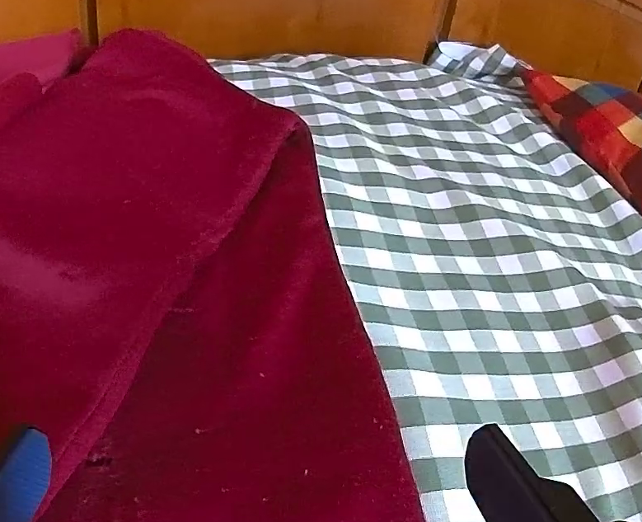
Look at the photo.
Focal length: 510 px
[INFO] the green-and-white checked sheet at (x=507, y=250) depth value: 30.9 cm
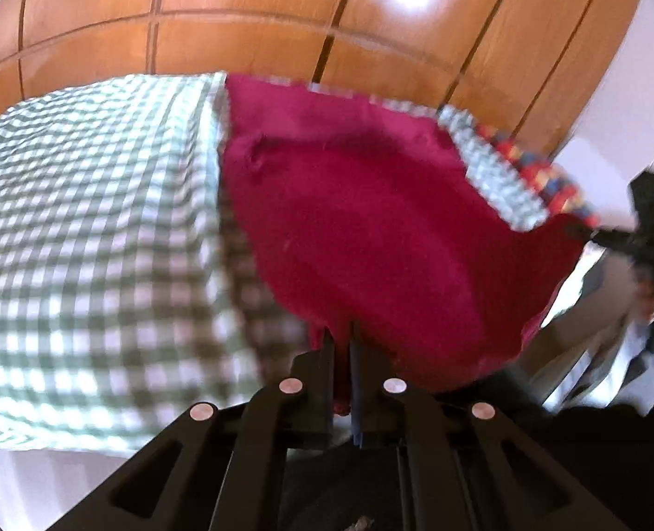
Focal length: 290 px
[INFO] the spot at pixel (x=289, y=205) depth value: 27.6 cm
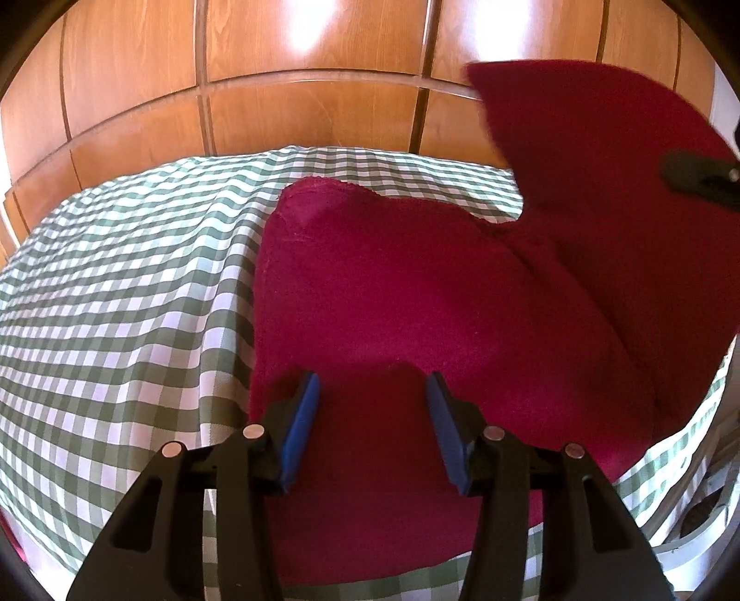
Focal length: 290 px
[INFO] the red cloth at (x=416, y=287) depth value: 17.3 cm
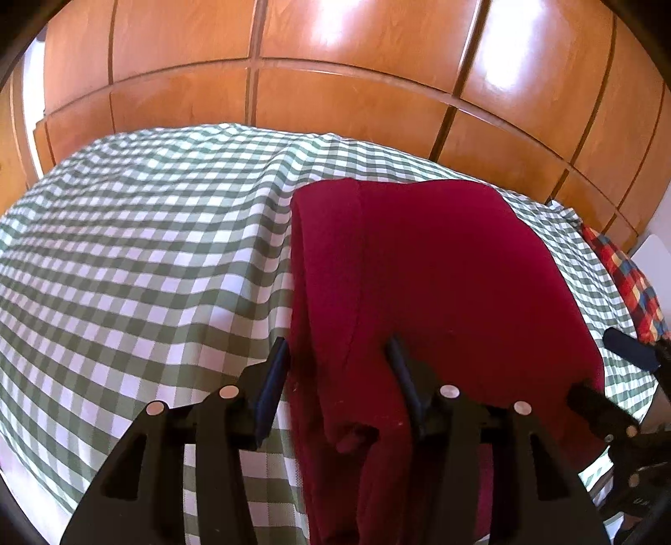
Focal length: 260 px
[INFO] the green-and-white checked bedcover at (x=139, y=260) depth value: 18.2 cm
